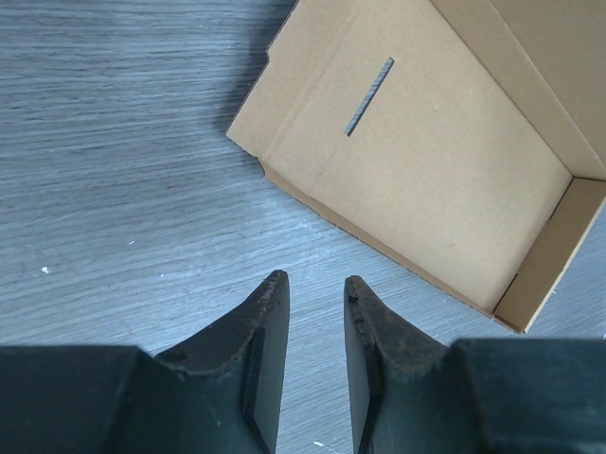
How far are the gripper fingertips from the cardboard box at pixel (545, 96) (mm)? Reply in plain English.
The distance from the fingertips to the cardboard box is 201 millimeters.
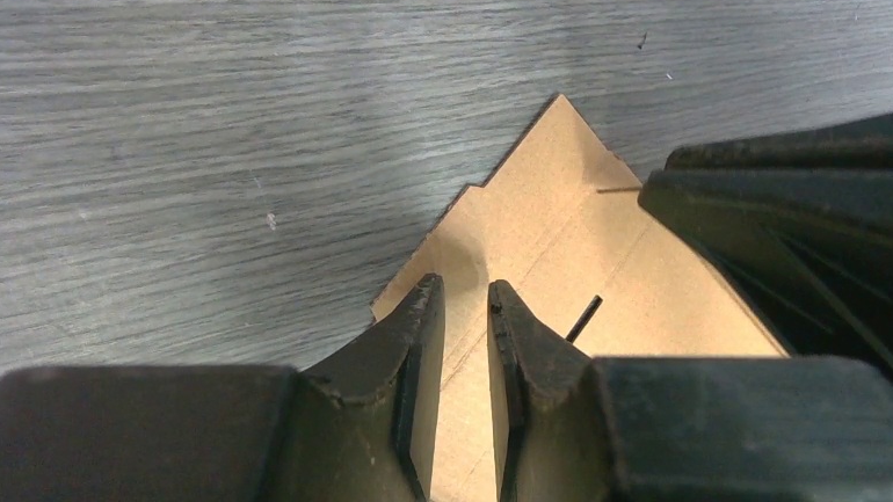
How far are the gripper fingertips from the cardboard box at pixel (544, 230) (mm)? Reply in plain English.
The distance from the fingertips to the cardboard box is 35 millimeters.
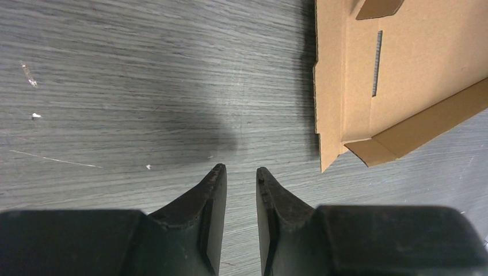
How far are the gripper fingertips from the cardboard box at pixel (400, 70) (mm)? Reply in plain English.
The distance from the fingertips to the cardboard box is 154 millimeters.
